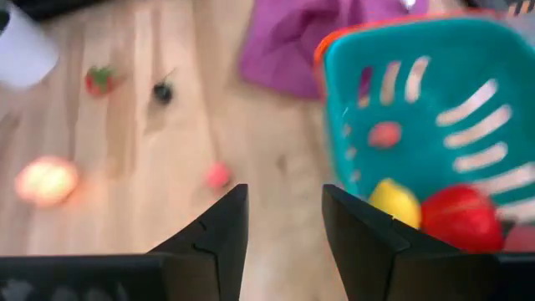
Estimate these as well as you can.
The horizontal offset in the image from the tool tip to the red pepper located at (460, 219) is 141 mm right.
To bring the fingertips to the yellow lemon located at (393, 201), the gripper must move 99 mm right, 68 mm down and 109 mm forward.
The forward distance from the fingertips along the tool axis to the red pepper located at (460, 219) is 83 mm.
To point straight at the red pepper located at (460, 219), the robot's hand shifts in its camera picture down.
